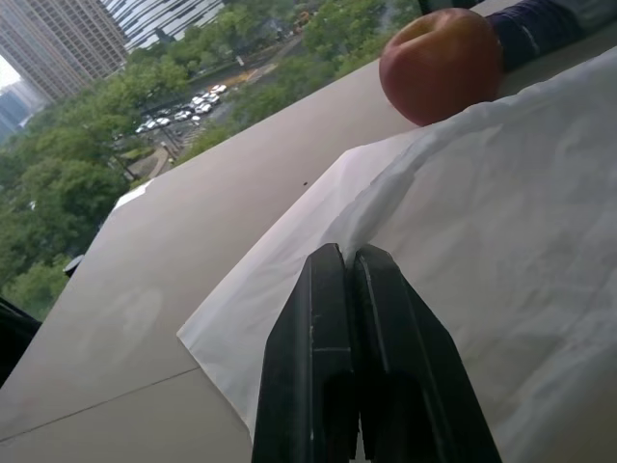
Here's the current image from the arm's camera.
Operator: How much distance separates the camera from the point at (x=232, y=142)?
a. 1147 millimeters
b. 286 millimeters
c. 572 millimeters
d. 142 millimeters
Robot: c.
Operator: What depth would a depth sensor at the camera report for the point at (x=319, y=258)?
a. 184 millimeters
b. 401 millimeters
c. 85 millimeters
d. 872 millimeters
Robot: c.
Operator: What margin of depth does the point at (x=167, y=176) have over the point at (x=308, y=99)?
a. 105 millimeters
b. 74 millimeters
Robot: a.
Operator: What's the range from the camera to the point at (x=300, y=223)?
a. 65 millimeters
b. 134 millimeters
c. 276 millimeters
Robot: c.
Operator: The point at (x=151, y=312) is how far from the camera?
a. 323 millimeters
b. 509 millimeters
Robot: a.
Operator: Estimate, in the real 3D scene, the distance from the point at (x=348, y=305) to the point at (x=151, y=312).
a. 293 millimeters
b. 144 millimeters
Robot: a.
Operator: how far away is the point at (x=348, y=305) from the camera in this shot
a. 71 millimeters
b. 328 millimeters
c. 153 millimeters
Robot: a.
